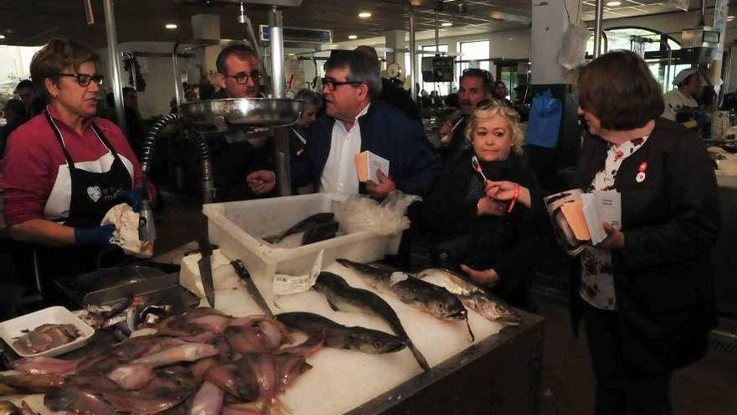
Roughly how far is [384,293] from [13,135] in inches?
63.4

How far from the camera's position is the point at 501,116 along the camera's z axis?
2311mm

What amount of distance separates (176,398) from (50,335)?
0.55 meters

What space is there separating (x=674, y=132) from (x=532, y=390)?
988 millimetres

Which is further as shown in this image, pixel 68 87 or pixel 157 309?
pixel 68 87

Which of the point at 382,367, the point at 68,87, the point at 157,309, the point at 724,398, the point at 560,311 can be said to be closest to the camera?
the point at 382,367

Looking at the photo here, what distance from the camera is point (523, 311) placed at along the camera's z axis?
1.56 m

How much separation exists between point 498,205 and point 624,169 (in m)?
0.51

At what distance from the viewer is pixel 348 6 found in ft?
35.8

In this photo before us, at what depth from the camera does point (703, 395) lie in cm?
285

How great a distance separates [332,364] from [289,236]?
31.5 inches

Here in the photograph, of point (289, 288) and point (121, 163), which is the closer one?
point (289, 288)

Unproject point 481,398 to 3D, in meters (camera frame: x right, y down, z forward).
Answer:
(0.29, 0.49, 1.34)

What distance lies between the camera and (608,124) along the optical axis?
72.4 inches

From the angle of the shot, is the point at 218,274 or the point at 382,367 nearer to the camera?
the point at 382,367

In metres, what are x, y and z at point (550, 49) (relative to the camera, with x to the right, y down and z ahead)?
(1.71, -1.49, 4.89)

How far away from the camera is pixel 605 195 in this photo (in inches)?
61.7

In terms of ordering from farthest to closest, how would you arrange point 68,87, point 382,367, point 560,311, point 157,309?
point 560,311
point 68,87
point 157,309
point 382,367

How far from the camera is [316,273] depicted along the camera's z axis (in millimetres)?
1677

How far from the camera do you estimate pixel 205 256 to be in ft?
5.89

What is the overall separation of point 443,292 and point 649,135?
0.95 meters

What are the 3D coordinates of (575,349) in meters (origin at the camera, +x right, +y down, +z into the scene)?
(1.35, 0.92, 3.39)

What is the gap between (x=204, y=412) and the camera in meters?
1.03
